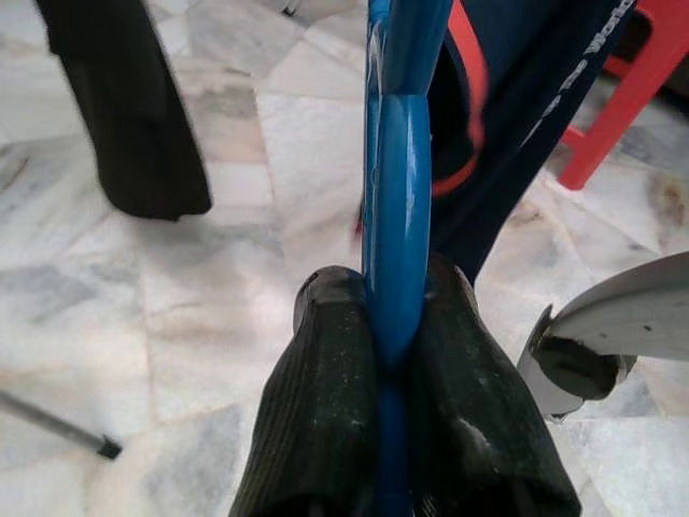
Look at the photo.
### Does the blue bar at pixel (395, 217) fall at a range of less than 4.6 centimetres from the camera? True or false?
false

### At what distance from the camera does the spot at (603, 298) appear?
34.8 centimetres

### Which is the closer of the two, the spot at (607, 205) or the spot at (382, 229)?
the spot at (382, 229)

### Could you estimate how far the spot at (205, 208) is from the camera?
72.7 centimetres

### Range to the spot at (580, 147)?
100.8 centimetres

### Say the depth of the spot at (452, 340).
6.4 centimetres

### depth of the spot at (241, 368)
80.8 centimetres

